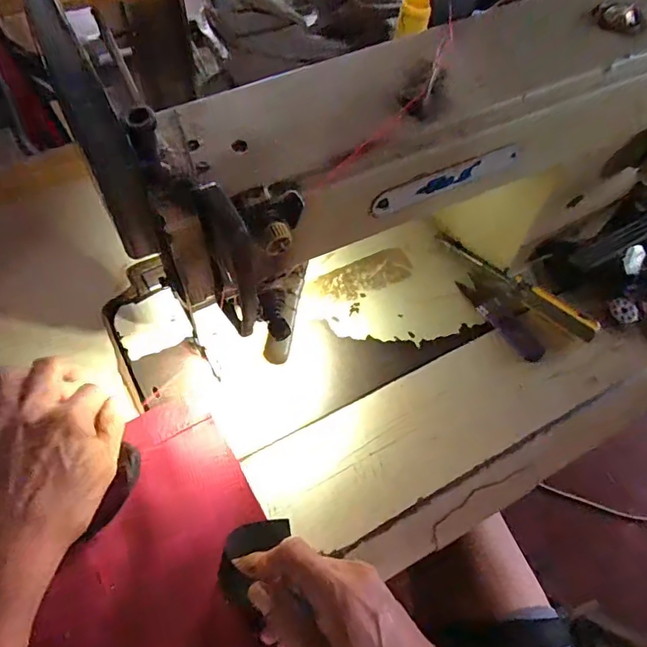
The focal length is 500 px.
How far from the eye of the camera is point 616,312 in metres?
0.47

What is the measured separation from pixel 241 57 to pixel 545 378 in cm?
138.7

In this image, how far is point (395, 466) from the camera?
1.308 ft

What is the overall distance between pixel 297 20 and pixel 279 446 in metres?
1.41

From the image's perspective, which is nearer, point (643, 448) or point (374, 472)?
point (374, 472)

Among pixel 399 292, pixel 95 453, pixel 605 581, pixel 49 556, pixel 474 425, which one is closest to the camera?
pixel 49 556

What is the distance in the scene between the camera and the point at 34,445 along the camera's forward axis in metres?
0.30

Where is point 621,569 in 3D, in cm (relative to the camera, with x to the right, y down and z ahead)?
(66.5, 54.9, 112.5)

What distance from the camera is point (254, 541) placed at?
33.0cm

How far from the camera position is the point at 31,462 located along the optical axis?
11.66 inches

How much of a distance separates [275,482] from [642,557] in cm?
112.6

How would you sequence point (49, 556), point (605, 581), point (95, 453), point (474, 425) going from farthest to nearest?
point (605, 581)
point (474, 425)
point (95, 453)
point (49, 556)

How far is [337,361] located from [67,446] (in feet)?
0.72

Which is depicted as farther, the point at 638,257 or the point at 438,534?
the point at 638,257

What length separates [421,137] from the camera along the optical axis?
0.878ft

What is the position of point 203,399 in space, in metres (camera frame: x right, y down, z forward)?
(-0.099, 0.063, 0.417)

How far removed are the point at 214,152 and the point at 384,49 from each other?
0.11m

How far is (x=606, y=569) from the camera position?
113.2 cm

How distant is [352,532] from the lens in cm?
36.7

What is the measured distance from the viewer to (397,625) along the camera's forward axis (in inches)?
11.60

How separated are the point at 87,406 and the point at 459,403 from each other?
292 mm

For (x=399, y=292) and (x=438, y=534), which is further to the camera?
(x=399, y=292)

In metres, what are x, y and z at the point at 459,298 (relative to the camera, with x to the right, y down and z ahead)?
(0.128, -0.023, 0.476)
